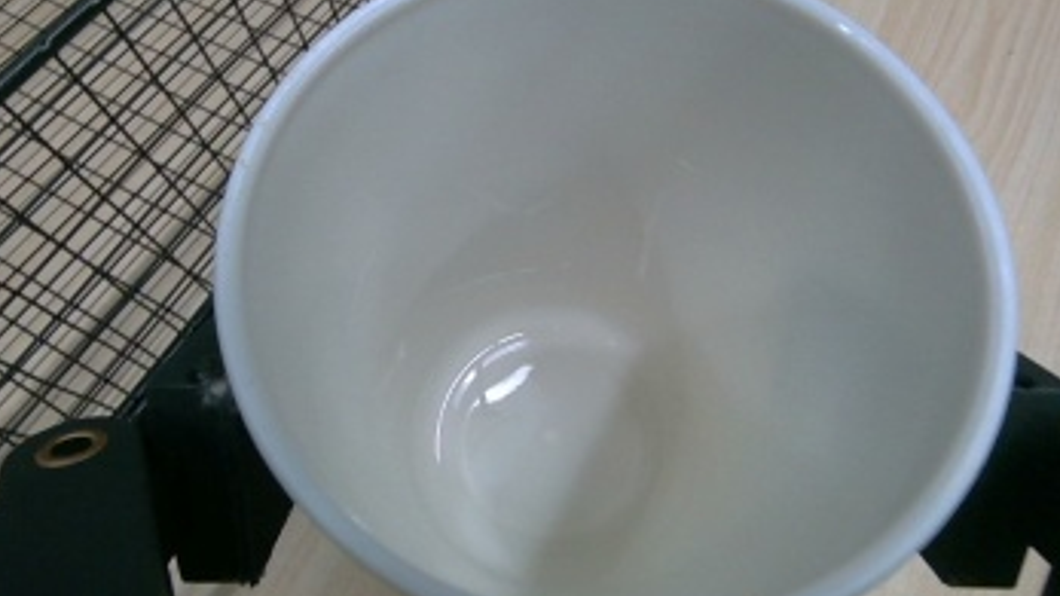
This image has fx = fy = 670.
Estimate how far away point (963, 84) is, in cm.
23.8
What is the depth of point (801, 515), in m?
0.062
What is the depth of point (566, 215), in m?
0.099
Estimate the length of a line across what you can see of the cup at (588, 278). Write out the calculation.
Actual size ~ 6.3 cm
Opposite edges: (215, 278), (1012, 278)
Size in the image = 1012 - 215 = 797 px
